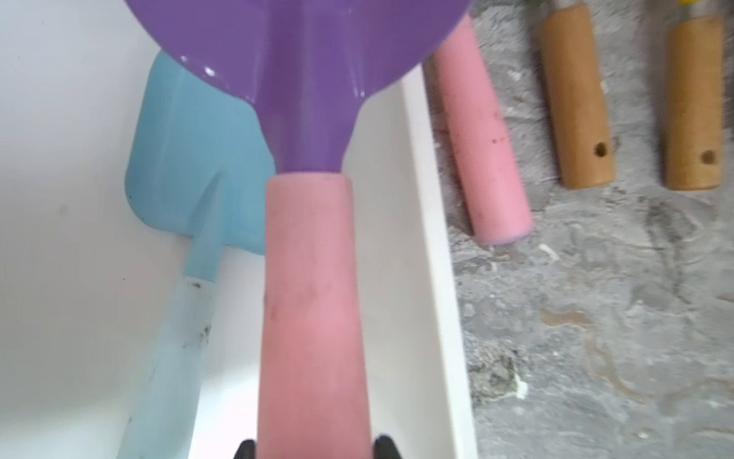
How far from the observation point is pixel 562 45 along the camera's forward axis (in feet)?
0.653

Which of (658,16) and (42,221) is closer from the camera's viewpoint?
(42,221)

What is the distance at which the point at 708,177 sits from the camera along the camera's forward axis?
0.736 ft

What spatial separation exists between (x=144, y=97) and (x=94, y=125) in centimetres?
2.2

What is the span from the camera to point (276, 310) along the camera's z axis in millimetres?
75

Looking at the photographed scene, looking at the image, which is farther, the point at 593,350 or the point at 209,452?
the point at 593,350

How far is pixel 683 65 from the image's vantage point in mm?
221

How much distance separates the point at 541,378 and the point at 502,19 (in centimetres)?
16.8

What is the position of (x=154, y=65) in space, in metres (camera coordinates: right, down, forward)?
(-0.087, -0.062, 0.156)

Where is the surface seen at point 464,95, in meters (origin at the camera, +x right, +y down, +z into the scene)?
(0.039, -0.051, 0.172)

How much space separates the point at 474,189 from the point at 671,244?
0.135 metres

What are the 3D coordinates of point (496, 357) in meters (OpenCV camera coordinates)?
(0.061, 0.057, 0.205)

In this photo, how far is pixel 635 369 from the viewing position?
0.229m

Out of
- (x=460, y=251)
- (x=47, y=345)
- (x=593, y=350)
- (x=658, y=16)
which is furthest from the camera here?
(x=658, y=16)

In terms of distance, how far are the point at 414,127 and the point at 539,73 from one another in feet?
0.439

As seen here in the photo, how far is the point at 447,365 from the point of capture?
11.7 centimetres

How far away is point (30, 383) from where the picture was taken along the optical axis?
0.140 meters

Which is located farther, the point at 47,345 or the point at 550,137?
the point at 550,137

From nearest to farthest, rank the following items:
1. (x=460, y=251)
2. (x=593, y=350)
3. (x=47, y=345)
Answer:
(x=47, y=345) < (x=460, y=251) < (x=593, y=350)

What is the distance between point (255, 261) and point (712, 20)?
0.797 feet

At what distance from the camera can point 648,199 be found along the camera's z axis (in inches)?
9.34

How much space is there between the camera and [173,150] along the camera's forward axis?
0.497 ft

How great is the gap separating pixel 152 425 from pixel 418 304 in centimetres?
9.6
